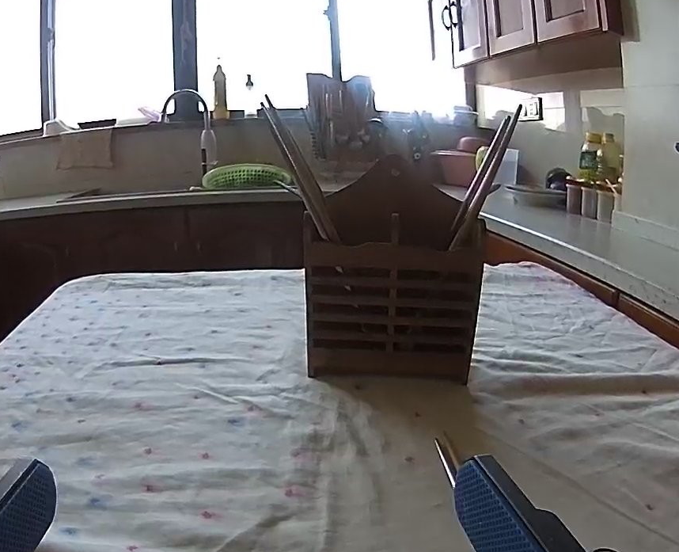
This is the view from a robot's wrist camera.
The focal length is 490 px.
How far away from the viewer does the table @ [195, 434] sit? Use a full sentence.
From the viewpoint of this photo, the table @ [195, 434] is 0.31 meters away.
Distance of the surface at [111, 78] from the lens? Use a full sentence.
In this image, the depth of the surface at [111, 78] is roughly 1.89 meters.
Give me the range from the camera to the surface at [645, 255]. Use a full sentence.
The z-distance from the camera to the surface at [645, 255] is 0.74 meters.
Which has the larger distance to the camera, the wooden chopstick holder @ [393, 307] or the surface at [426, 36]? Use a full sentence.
Between the wooden chopstick holder @ [393, 307] and the surface at [426, 36], the object deeper in the scene is the surface at [426, 36].
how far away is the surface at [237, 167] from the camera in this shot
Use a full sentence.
The camera's distance to the surface at [237, 167] comes out to 1.52 meters.
